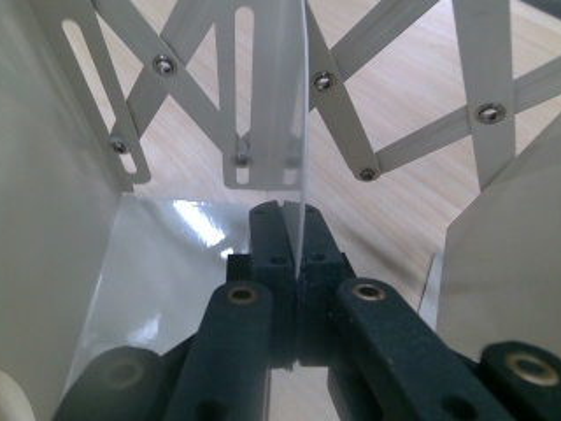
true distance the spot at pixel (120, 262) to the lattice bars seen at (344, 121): 5.6 inches
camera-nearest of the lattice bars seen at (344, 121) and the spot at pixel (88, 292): the lattice bars seen at (344, 121)
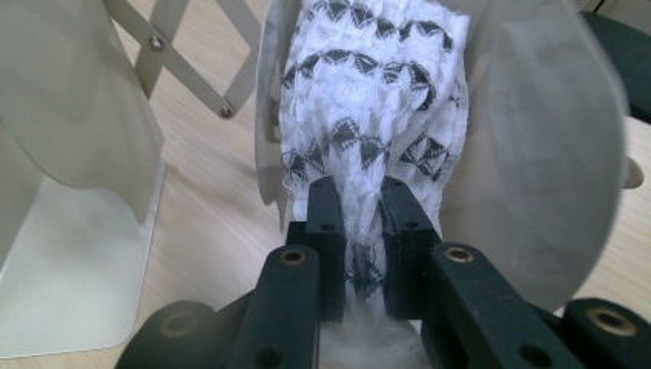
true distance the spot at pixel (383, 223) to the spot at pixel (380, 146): 0.8 inches
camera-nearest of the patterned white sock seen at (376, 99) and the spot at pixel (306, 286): the spot at pixel (306, 286)
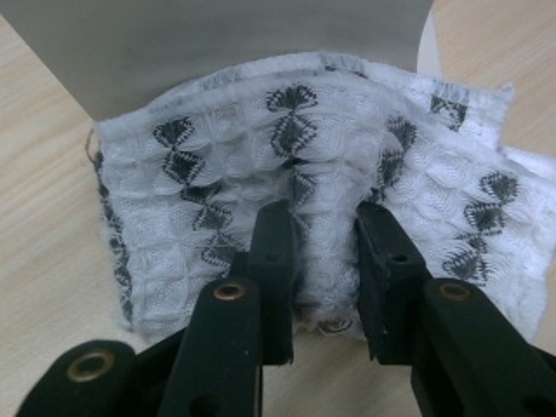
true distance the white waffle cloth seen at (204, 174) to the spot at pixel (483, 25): 6.1 inches
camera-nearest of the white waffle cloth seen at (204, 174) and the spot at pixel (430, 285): the spot at pixel (430, 285)
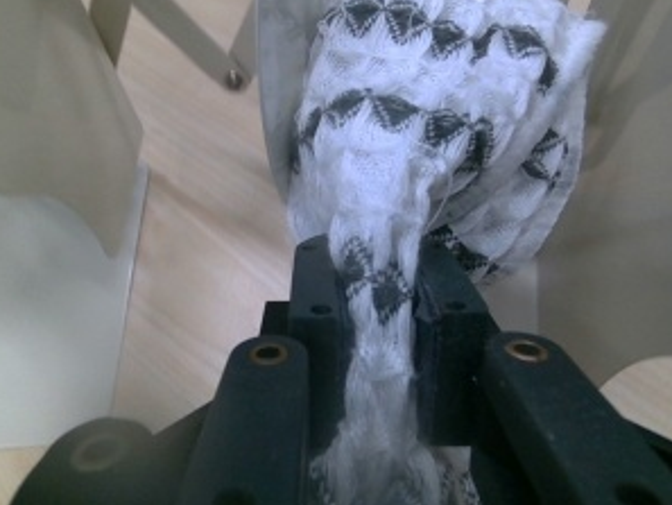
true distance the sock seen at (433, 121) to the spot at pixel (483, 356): 1.8 inches
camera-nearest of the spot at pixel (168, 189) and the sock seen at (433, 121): the sock seen at (433, 121)
